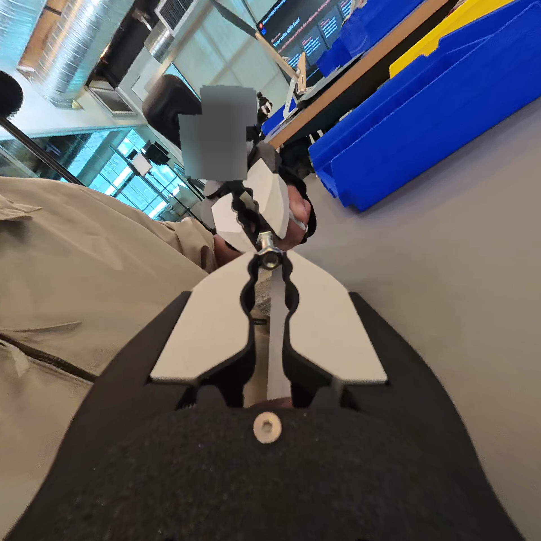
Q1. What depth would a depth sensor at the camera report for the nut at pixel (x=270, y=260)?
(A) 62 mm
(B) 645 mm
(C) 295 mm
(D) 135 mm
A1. D

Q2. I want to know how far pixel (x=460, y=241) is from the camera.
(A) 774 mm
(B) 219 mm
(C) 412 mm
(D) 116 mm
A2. B

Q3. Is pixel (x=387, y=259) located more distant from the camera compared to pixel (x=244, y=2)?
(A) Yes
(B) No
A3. B

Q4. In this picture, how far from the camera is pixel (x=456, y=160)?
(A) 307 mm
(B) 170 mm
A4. A

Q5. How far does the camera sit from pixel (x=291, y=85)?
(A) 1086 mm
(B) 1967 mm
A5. A

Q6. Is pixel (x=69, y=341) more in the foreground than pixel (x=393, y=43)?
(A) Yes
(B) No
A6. A

